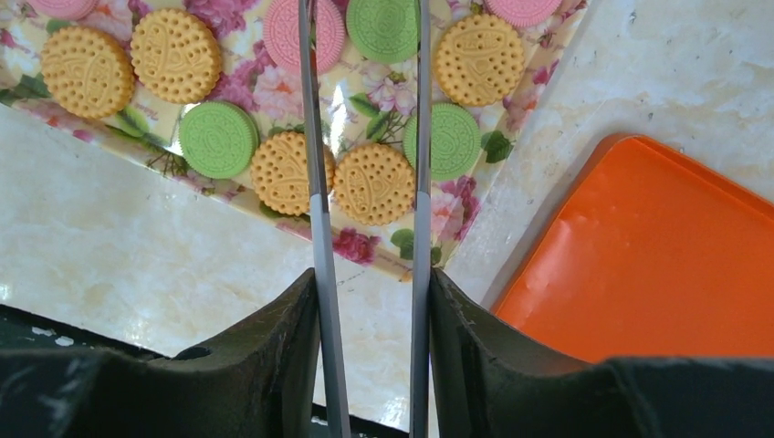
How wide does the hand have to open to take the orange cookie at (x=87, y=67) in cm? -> approximately 4.9 cm
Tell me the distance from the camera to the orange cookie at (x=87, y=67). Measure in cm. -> approximately 21.5 cm
